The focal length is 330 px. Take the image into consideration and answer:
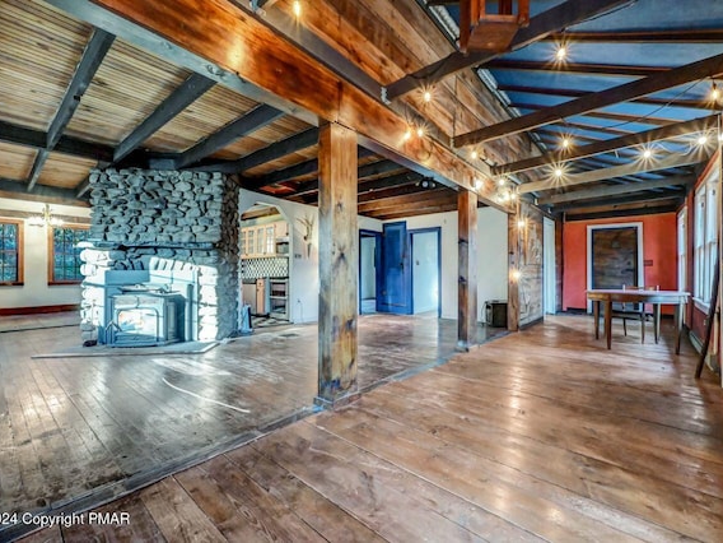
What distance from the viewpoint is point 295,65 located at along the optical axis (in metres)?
2.20

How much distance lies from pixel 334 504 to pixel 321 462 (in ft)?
1.13

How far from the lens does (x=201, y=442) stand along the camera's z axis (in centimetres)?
209

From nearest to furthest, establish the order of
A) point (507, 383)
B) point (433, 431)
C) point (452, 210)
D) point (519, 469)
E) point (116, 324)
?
point (519, 469) → point (433, 431) → point (507, 383) → point (116, 324) → point (452, 210)

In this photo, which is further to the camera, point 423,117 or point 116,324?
point 116,324

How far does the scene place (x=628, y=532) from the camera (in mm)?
1243

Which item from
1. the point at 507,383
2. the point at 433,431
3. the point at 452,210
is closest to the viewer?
the point at 433,431

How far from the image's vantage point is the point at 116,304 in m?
4.87

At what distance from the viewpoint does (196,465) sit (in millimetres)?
1823

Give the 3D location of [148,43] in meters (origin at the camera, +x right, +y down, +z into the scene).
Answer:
(-1.03, -1.11, 1.67)

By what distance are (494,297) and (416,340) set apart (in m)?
2.77

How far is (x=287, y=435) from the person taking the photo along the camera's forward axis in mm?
2130

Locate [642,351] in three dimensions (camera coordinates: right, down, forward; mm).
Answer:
(3667, 1034, 4134)

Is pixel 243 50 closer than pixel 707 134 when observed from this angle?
Yes

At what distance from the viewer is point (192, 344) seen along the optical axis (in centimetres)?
489

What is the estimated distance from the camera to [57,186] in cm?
674

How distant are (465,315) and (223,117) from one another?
369 centimetres

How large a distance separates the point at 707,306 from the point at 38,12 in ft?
22.7

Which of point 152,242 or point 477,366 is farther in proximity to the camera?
point 152,242

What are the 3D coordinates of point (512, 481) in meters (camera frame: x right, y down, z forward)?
(0.74, 1.03, 1.59)

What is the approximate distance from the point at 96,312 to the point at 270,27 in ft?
16.3

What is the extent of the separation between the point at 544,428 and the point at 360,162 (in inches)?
164

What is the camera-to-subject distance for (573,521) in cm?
132
